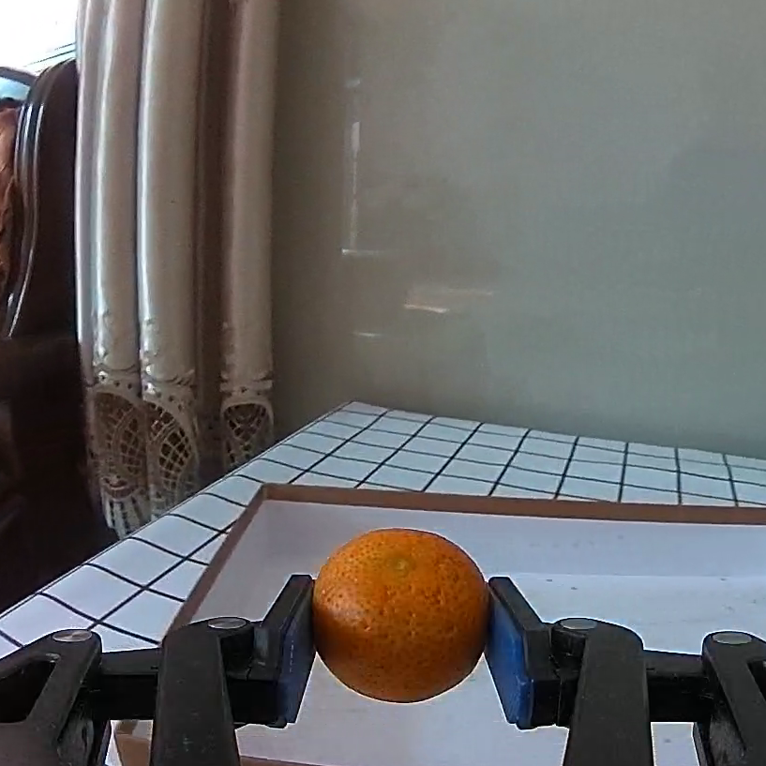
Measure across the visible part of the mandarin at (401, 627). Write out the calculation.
Real span ≈ 3.5 cm
Edge pixels: (401, 528), (401, 703)
Span in the image = 703 - 528 = 175 px
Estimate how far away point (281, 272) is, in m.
0.755
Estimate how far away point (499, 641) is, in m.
0.122
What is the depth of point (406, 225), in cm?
69.7
